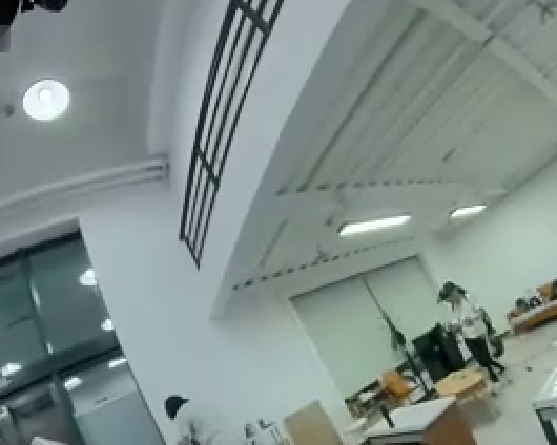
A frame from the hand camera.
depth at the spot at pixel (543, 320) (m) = 4.61
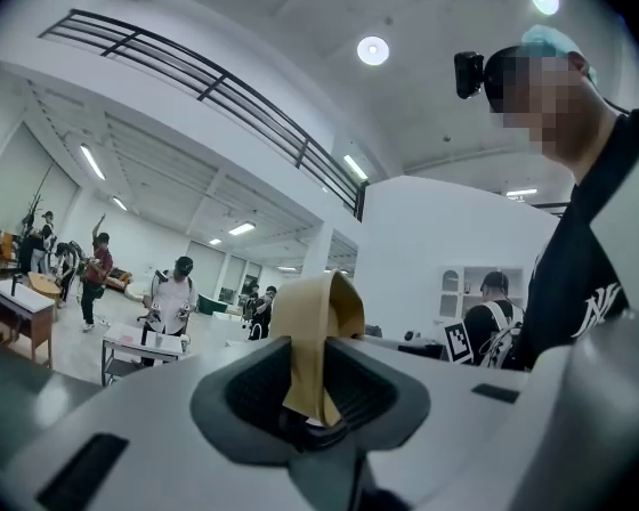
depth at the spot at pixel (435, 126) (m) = 3.35
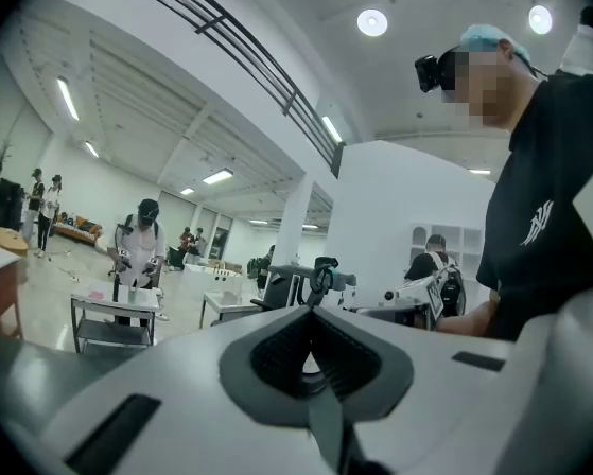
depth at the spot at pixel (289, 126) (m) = 1.83
